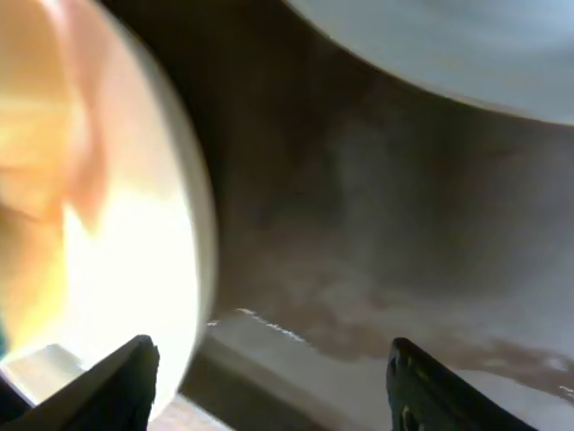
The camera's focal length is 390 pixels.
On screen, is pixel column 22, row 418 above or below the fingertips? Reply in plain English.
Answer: In the shot, pixel column 22, row 418 is below the fingertips.
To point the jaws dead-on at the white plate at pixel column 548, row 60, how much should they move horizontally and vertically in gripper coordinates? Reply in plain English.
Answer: Go 57 mm right and 67 mm up.
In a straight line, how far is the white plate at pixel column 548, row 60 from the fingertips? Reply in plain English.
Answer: Close to 89 mm.
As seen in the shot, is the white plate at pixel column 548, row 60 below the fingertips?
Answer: No.
